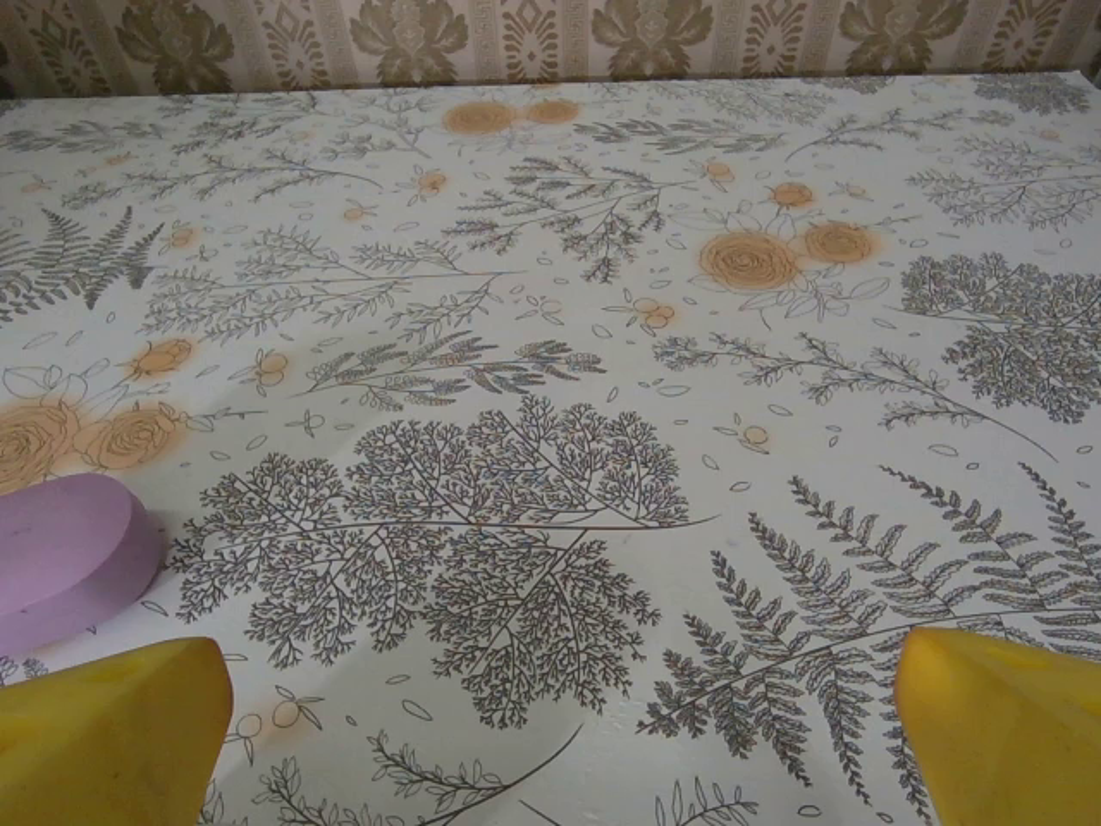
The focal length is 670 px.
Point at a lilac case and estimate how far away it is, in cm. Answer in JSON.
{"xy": [78, 534], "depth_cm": 17.4}
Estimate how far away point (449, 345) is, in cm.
25.4
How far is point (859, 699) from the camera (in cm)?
16.6
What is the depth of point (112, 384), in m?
0.248
